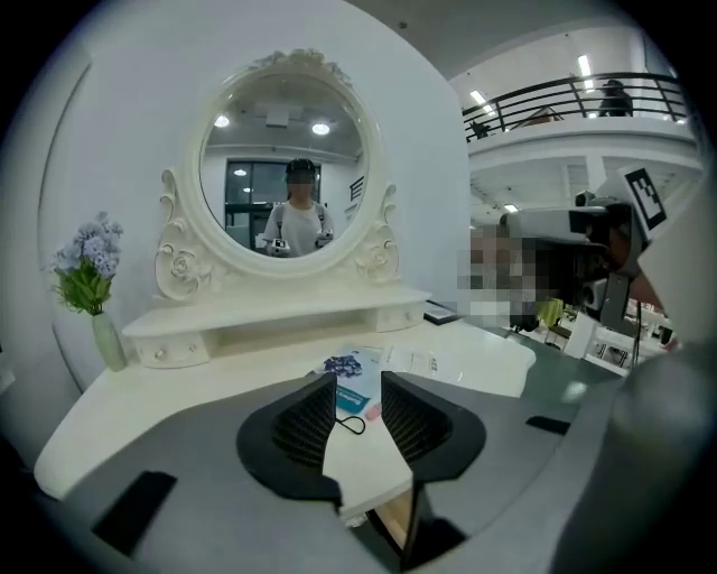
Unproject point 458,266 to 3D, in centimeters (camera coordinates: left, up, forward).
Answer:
(-51.8, 11.8, 79.5)

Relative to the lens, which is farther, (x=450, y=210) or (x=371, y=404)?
(x=450, y=210)

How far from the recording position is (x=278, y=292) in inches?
15.55

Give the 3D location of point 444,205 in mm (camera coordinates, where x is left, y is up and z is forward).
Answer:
(-378, 368, 655)

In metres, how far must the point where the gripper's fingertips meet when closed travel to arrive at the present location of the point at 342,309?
0.260

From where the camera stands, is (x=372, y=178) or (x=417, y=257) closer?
(x=372, y=178)

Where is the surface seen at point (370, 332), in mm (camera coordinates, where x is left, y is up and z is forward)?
(-31, -114, 434)

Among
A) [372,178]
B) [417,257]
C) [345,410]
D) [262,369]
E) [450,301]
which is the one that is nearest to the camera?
[345,410]

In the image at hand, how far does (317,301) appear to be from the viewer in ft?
1.287

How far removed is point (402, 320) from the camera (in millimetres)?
444

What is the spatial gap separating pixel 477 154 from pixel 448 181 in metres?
2.720

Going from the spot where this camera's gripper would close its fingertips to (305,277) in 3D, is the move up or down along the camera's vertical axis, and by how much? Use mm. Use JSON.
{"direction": "up", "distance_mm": 83}

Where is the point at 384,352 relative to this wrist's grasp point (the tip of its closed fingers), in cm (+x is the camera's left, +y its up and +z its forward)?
(-4.6, -7.6, 22.0)

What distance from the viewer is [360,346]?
0.360m

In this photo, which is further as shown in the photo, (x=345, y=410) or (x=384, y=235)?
(x=384, y=235)

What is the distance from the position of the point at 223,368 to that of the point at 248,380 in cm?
6.8

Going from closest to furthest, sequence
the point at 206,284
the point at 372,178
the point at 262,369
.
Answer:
the point at 262,369 < the point at 206,284 < the point at 372,178

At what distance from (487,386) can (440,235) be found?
0.613m

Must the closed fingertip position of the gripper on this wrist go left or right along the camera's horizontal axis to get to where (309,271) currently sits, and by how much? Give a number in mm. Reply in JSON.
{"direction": "left", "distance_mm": 131}

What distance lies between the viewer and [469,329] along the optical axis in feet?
1.473

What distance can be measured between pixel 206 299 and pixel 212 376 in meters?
0.188

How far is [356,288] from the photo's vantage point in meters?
0.493

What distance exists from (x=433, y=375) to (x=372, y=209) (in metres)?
0.435

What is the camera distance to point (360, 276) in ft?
1.611

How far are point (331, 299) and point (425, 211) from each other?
500 millimetres

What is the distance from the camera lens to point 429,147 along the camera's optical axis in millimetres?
554

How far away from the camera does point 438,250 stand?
0.682m
